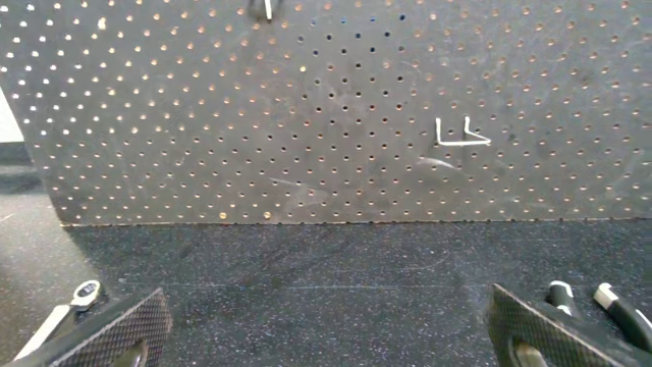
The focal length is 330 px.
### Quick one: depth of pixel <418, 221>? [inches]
Looks like 14.7 in.

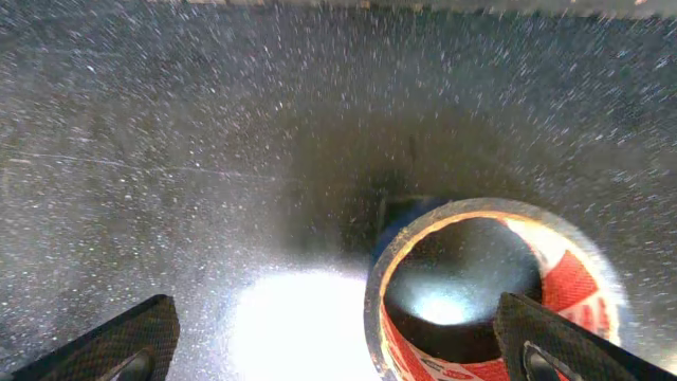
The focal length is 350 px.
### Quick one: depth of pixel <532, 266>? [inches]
Looks like 6.8 in.

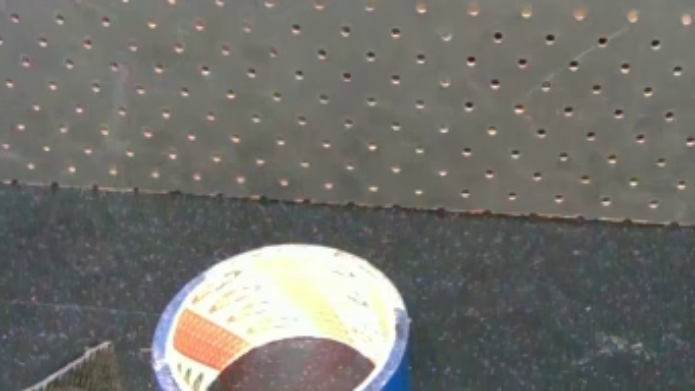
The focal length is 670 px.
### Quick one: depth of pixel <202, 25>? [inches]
Looks like 14.3 in.

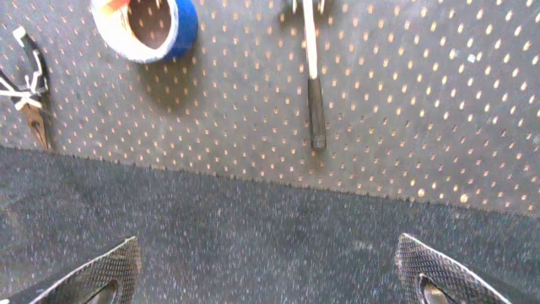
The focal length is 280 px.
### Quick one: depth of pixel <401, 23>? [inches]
Looks like 11.1 in.

